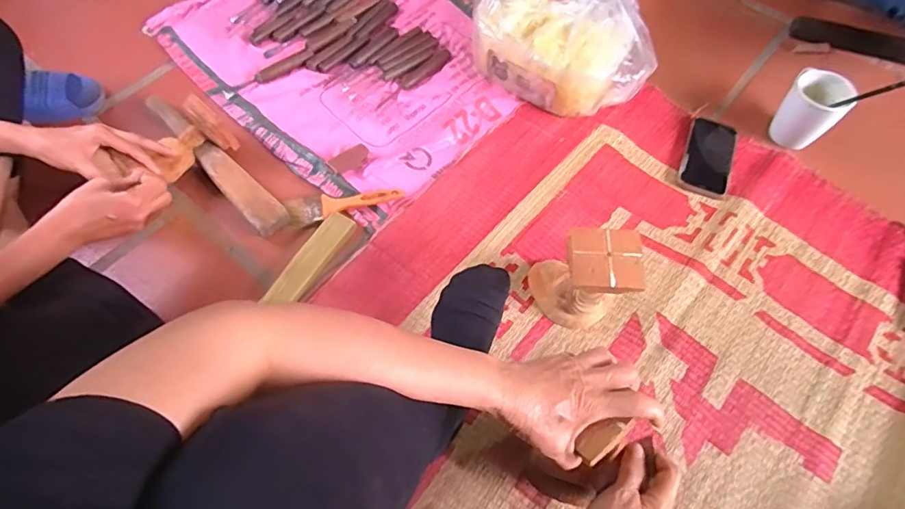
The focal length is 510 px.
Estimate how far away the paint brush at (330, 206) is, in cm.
75.4
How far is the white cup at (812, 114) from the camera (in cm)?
81.2
